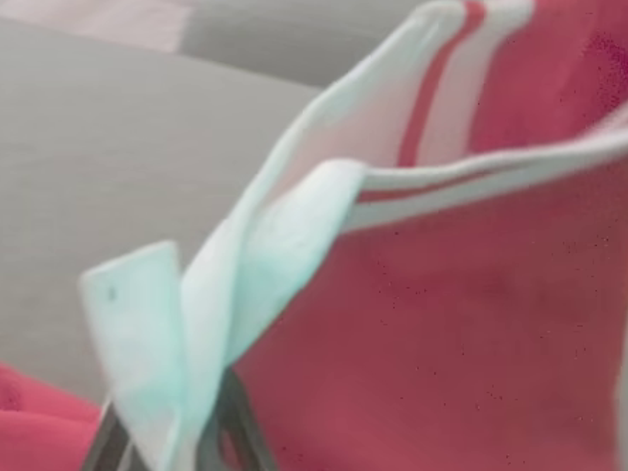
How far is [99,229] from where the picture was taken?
33.4 centimetres

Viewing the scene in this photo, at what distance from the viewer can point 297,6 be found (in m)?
0.629

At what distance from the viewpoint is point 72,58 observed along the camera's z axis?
0.492 m

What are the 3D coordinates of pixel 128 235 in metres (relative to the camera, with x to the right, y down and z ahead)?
(-0.089, -0.001, 0.331)

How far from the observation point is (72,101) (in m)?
0.436

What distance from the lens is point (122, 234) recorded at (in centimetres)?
33.1

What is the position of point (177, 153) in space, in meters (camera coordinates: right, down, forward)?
(-0.076, -0.046, 0.394)

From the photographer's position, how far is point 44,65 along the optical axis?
1.567ft

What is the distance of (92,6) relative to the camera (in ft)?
4.697

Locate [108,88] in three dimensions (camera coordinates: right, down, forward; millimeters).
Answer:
(-134, -97, 455)

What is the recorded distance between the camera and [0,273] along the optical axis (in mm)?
307

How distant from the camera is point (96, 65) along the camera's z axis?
0.481 metres
